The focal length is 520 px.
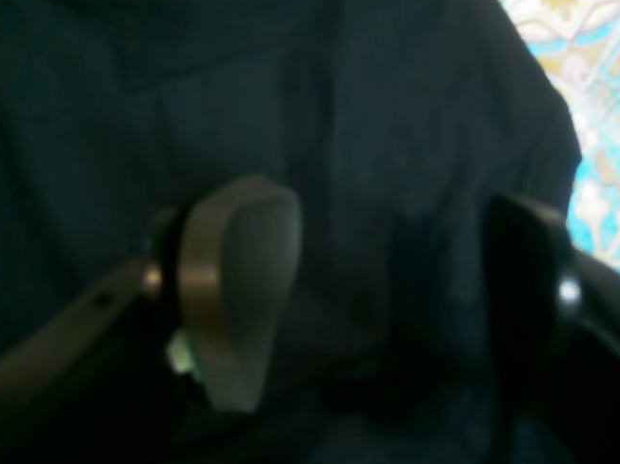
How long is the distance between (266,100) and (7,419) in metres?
0.182

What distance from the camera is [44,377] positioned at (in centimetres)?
6.7

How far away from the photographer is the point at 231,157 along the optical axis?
0.756ft

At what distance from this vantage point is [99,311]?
8.1 centimetres

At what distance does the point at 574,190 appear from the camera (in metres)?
0.202

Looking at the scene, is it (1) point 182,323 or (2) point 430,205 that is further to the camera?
(2) point 430,205

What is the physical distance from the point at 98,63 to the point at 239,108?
0.065 m

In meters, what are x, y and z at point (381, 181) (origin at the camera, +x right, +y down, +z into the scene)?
(0.030, -0.021, 0.216)

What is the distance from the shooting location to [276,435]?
0.230 meters

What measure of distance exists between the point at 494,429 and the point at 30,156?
235 mm

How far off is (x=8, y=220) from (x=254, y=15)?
14.4 cm

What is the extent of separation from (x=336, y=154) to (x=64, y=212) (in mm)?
124

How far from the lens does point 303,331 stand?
0.734 ft

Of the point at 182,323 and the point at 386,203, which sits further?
the point at 386,203

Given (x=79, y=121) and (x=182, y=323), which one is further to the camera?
(x=79, y=121)

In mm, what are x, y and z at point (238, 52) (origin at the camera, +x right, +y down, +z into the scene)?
(-29, -75, 227)

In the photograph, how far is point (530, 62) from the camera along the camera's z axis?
0.202 metres

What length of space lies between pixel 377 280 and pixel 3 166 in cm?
17.5

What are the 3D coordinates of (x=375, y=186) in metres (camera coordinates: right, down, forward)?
(0.028, -0.019, 0.217)

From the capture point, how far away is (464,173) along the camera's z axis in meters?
0.208

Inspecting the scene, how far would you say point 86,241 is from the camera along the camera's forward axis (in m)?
0.244
